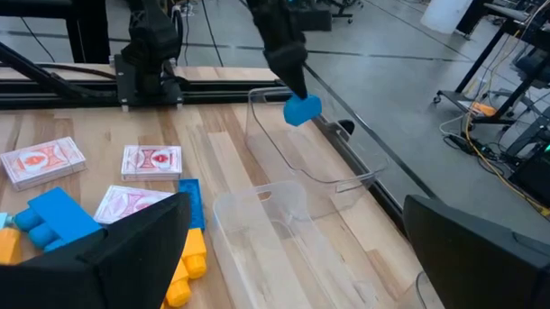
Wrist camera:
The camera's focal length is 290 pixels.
How far off is pixel (145, 228) from whoever took this picture?
[A] 4.7 inches
[B] 1.2 inches
[C] 3.0 inches
[D] 1.9 inches
Answer: C
how far away is pixel (165, 149) from pixel (2, 57)
[A] 18.9 inches
[B] 31.8 inches
[C] 11.3 inches
[D] 6.7 inches
Answer: C
Distance of pixel (485, 125) from the lens?
[A] 123.3 inches
[B] 240.6 inches
[C] 469.2 inches
Answer: A
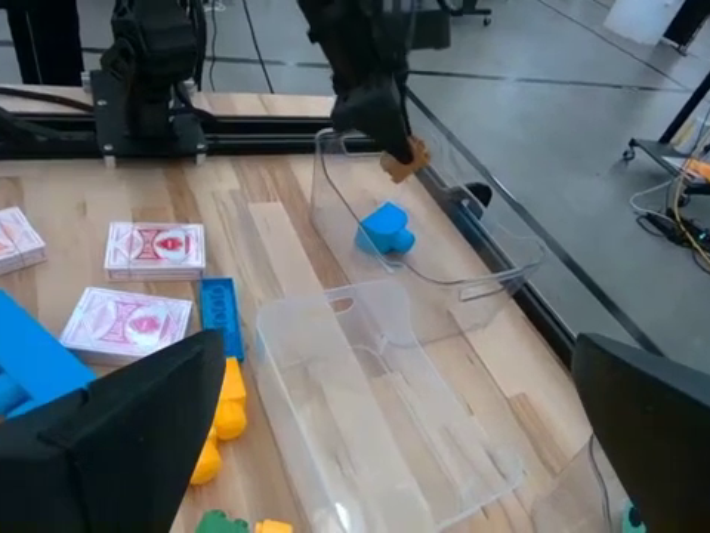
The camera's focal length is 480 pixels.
How far off is pixel (629, 34) from whoever took this picture?
[A] 97.2 inches
[B] 210.9 inches
Answer: B
how far away is pixel (333, 387) from pixel (527, 361)
[A] 8.7 inches
[B] 5.1 inches
Answer: A
Distance of pixel (585, 187) from the lens?
[A] 66.9 inches
[B] 111.8 inches
[C] 186.7 inches
[D] 312.0 inches
Answer: B
